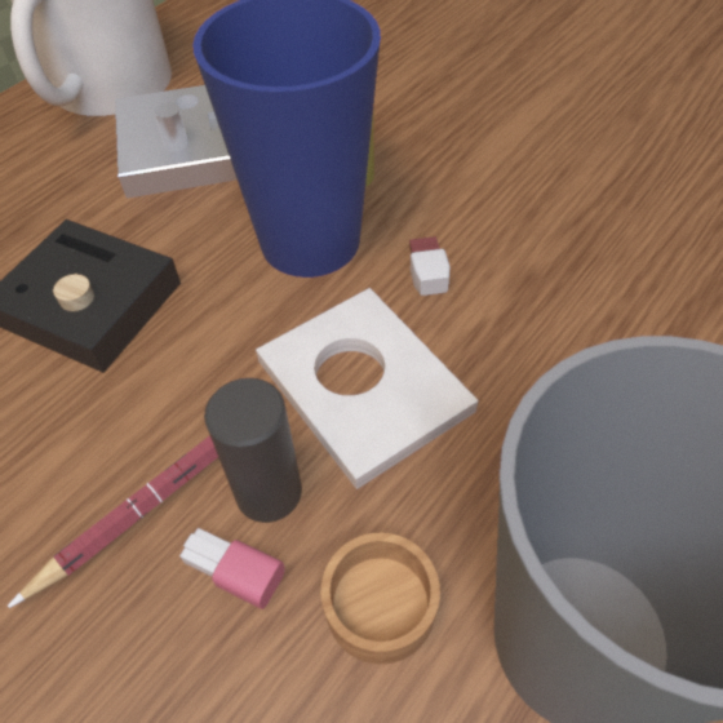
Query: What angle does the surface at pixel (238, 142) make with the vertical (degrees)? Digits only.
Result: 6
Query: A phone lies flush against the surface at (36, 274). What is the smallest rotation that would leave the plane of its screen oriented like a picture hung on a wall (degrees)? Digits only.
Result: 90
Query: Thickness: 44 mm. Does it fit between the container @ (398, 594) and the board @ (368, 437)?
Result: no
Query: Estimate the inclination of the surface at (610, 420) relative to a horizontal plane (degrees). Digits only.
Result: 83
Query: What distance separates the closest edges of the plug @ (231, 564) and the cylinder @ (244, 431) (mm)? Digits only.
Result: 11
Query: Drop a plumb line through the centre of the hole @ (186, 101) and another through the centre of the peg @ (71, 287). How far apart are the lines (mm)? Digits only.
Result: 154
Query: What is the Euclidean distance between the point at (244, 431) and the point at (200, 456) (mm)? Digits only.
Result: 62
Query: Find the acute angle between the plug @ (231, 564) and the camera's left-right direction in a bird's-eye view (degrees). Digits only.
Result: 26
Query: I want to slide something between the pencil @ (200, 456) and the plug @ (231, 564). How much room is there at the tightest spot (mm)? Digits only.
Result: 21
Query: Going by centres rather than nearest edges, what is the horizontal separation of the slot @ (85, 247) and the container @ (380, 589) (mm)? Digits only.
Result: 214
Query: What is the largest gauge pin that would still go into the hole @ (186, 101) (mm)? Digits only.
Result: 14
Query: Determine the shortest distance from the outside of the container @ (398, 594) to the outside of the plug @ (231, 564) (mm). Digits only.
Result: 17
